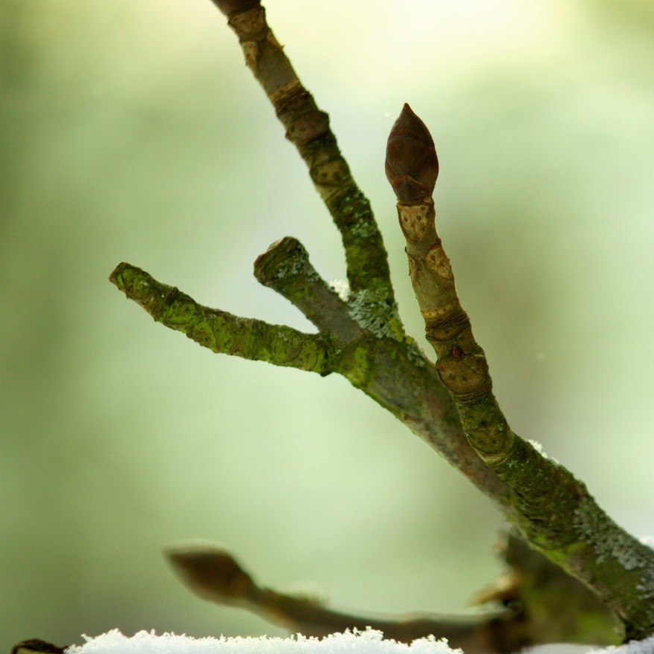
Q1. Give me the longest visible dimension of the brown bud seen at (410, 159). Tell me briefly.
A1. The maximum extent of the brown bud seen at (410, 159) is roughly 19 millimeters.

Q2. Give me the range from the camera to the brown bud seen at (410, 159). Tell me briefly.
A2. The z-distance from the camera to the brown bud seen at (410, 159) is 221 millimeters.

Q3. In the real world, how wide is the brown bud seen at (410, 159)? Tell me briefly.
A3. The true width of the brown bud seen at (410, 159) is 10 millimeters.

